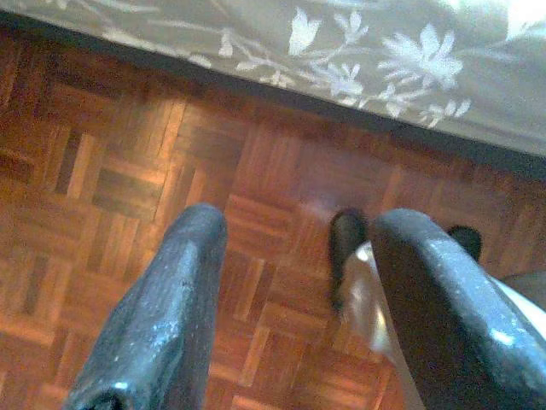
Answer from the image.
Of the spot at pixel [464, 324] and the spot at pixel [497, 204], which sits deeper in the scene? the spot at pixel [497, 204]
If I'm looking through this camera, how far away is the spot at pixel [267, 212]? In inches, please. approximately 26.1 in
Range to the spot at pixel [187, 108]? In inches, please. approximately 25.6 in
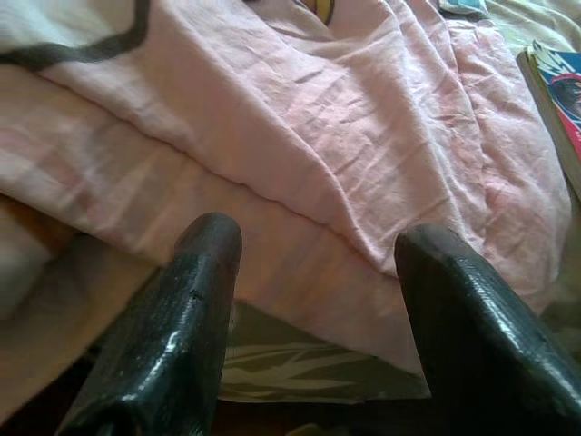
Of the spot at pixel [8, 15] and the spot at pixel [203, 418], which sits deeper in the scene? the spot at pixel [8, 15]
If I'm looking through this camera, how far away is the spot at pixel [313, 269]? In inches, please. approximately 7.4 in
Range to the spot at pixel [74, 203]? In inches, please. approximately 6.1 in
